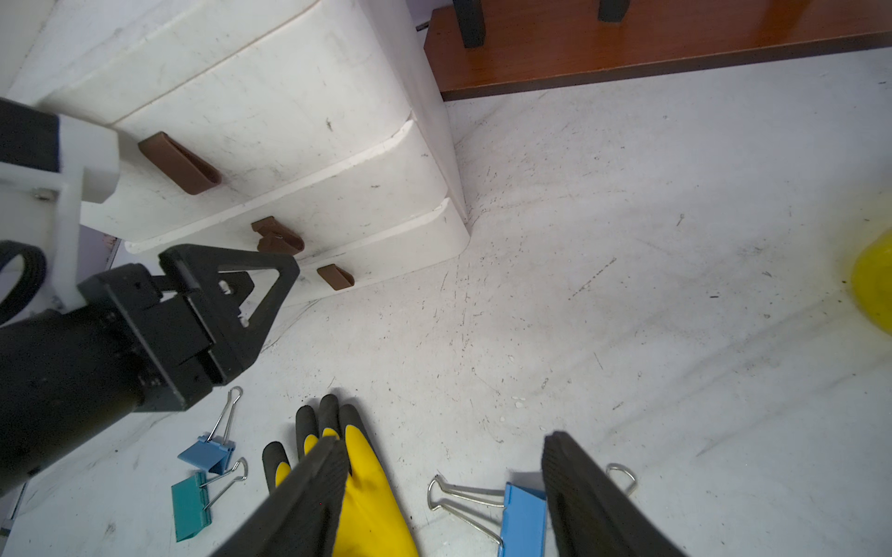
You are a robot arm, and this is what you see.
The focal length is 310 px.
<question>To place a cup beside the glove at pixel (373,530) on the side away from the blue metal binder clip at pixel (521,538), should it go right or left of the glove at pixel (373,530) in the image?</question>
<answer>left</answer>
<question>To get farther from the glove at pixel (373,530), which way should the gripper slide sideways in the camera's view, left or right?</question>
<answer>right</answer>
<question>Swiping the blue metal binder clip at pixel (521,538) toward the gripper: right or left, from the camera's view?</question>
<answer>left</answer>
